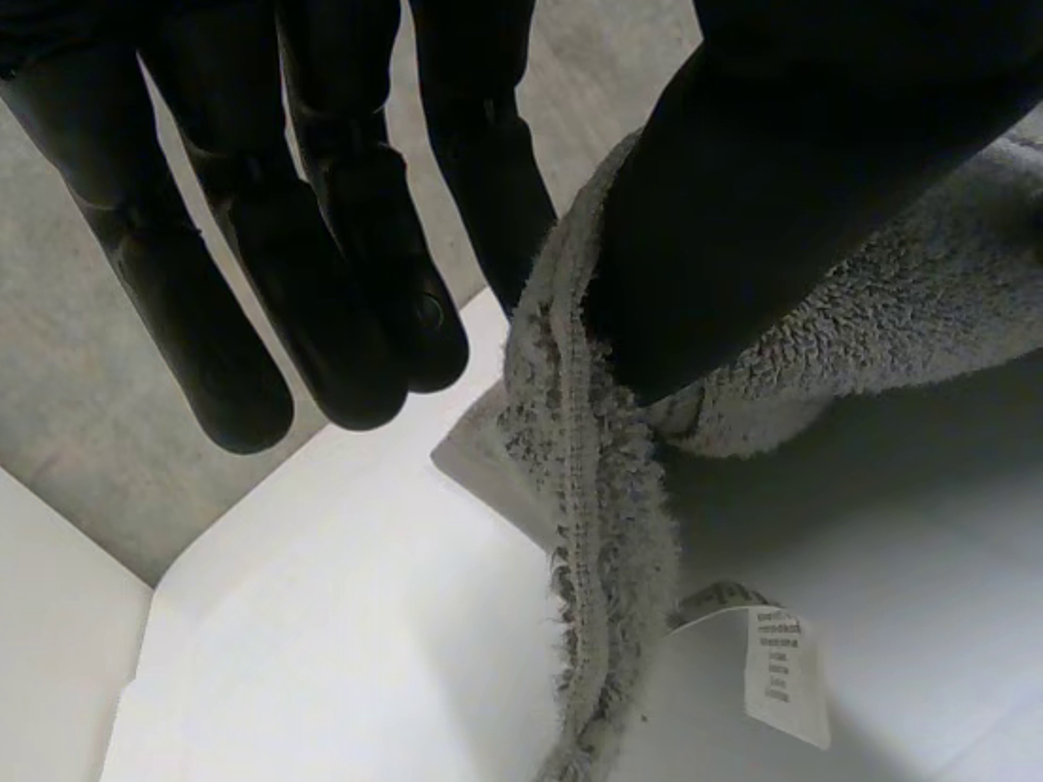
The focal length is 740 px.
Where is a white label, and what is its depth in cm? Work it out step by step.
Location: (792, 680)
Edge pixels: (744, 683), (823, 674)
Size in pixels = sqrt((823 - 744)^2 + (683 - 674)^2) = 80 px
Actual size ≈ 2.1 cm
Depth = focal length * actual size / size in pixels = 740 * 2.1 / 80 = 19.4 cm
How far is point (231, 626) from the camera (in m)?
0.483
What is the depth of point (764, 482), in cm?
26.0
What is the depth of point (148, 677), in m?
0.514
